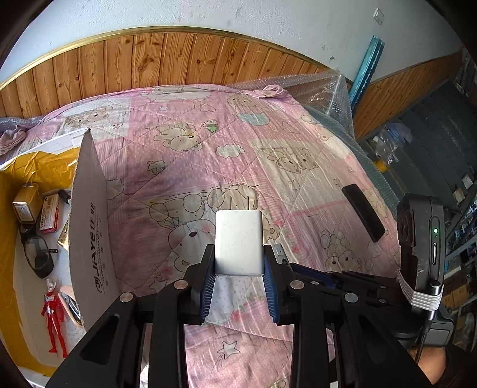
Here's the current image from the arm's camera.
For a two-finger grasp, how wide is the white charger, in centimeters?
2.9 cm
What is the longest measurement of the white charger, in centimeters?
4.1 cm
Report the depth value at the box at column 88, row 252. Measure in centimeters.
13.2 cm
